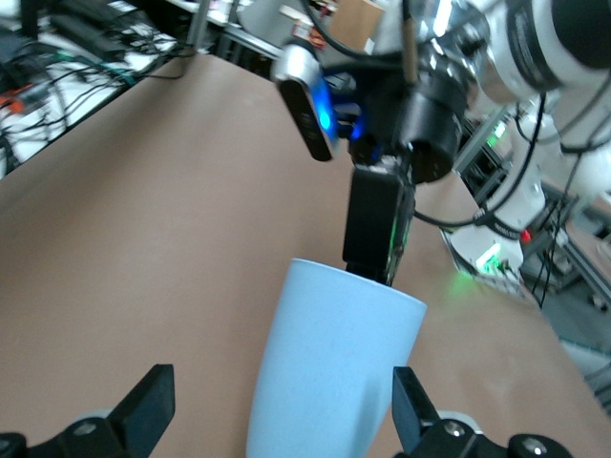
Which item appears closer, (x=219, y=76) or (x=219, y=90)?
(x=219, y=90)

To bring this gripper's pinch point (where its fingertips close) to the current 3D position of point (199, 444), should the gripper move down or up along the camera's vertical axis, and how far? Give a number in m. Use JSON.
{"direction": "down", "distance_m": 0.170}

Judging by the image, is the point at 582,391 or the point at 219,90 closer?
the point at 582,391

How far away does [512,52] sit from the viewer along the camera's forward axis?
288mm

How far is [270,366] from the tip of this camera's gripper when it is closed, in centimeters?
2.3

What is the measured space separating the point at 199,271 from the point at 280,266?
0.149 m

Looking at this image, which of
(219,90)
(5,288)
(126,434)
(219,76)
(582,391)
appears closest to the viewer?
(126,434)

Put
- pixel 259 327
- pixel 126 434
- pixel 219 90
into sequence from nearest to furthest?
1. pixel 126 434
2. pixel 259 327
3. pixel 219 90

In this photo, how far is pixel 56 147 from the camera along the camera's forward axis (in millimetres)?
654

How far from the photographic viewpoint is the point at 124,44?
1.056 meters

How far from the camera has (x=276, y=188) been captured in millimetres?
872

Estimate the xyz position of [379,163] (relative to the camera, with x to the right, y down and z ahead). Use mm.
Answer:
(44, -43, 228)

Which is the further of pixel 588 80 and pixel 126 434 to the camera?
pixel 588 80

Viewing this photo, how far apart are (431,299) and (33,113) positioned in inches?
34.54

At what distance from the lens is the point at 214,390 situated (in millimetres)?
454

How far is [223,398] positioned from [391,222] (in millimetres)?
364

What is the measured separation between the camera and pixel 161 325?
488mm

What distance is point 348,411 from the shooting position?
0.163 m

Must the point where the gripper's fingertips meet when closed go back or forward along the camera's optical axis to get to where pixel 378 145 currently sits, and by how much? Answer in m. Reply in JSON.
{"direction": "forward", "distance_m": 0.089}

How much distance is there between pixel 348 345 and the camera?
166mm

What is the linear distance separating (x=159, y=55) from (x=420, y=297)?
1.038 m

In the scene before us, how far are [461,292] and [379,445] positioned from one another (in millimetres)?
500

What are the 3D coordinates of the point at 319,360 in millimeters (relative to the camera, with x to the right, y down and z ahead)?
(5, 58, 167)

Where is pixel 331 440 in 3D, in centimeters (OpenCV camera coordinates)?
(1.0, 9.1, 16.1)

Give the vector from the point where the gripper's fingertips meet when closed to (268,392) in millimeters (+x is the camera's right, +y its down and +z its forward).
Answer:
(-9, 15, 15)

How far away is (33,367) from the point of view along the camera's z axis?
0.390 metres

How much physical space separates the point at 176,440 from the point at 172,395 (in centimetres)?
30.7
